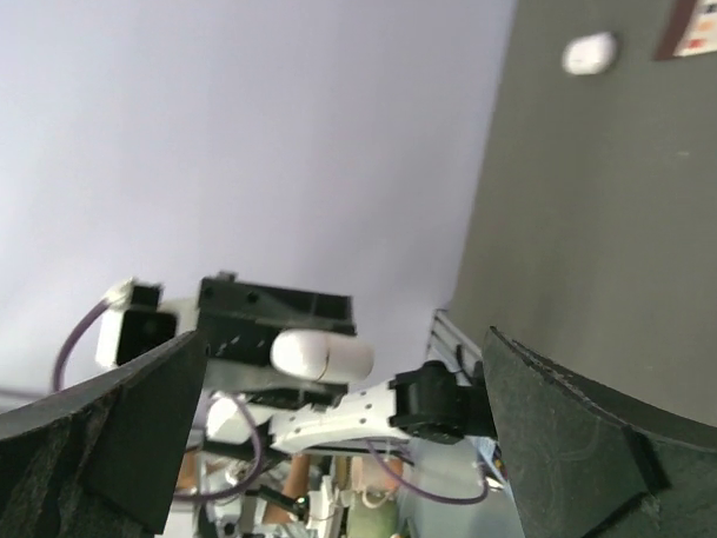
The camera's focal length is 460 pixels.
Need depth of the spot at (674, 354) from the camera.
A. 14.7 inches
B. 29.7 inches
A. 14.7 inches

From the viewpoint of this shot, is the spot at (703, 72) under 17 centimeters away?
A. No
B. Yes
A. No

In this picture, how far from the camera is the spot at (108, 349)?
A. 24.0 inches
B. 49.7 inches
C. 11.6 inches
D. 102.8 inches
C. 11.6 inches

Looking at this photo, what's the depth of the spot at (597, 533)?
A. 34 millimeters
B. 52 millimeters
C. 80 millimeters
C. 80 millimeters

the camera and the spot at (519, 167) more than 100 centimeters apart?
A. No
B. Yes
A. No

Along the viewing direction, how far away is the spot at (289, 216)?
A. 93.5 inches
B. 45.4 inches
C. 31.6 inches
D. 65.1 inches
C. 31.6 inches

